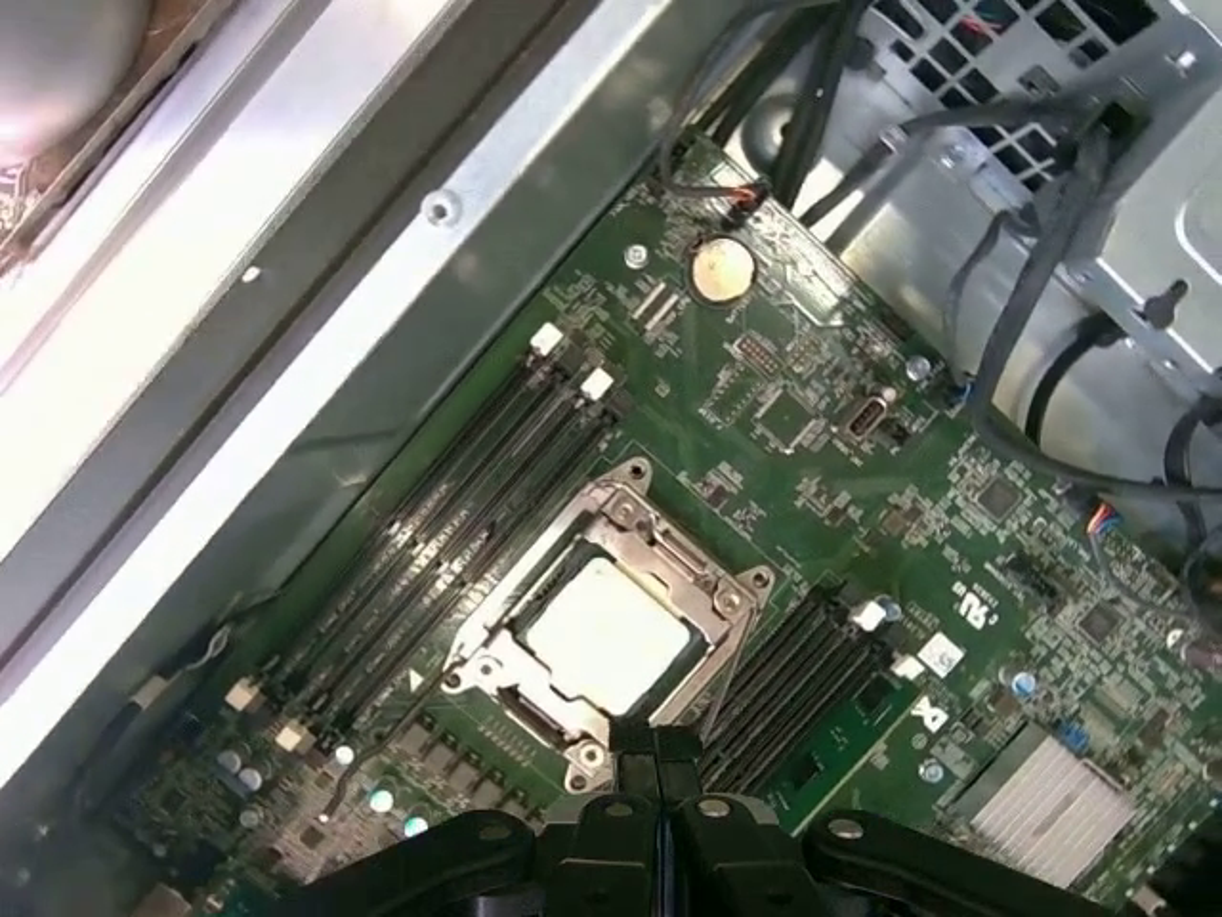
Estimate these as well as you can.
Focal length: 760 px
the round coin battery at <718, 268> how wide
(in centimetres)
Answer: 2.0 centimetres
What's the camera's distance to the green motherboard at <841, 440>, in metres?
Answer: 0.256 metres
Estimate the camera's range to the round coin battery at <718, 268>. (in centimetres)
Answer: 24.3 centimetres
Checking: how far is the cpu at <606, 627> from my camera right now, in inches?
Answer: 9.8 inches
